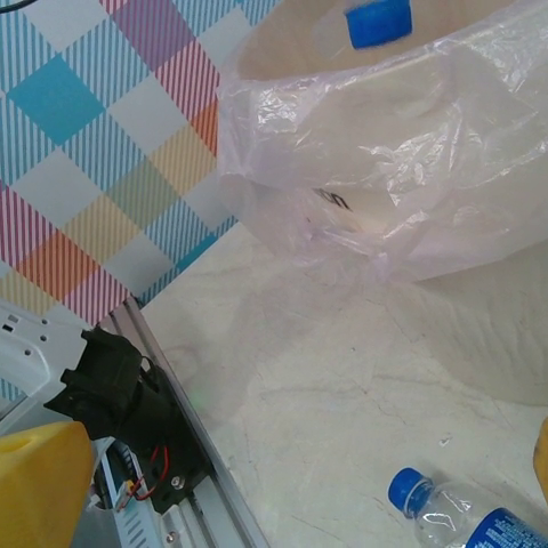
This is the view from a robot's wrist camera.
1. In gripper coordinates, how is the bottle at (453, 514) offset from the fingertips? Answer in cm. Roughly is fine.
Right: 9 centimeters, then down: 19 centimeters, then forward: 12 centimeters.
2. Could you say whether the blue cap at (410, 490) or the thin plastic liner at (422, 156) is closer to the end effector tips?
The thin plastic liner.
